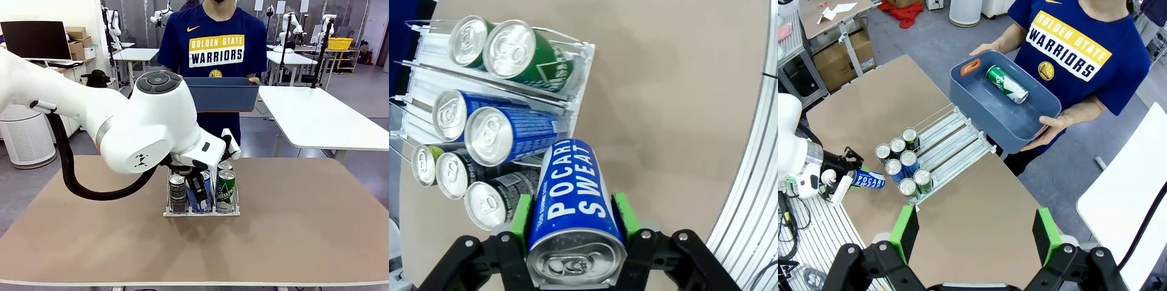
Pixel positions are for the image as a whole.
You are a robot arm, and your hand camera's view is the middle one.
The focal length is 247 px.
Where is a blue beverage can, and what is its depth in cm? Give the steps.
Pixel: (569, 198)
Opposite edges: (532, 215), (613, 211)
Apparent size = √((613 - 532)² + (215 - 211)²) = 81 px
Real size ≈ 4.2 cm
Distance = focal length × real size / apparent size = 247 × 4.2 / 81 = 12.8 cm
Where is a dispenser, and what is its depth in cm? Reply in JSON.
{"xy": [581, 65], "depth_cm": 30.3}
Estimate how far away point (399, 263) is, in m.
1.873
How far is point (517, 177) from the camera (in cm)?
26.2
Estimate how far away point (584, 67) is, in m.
0.313
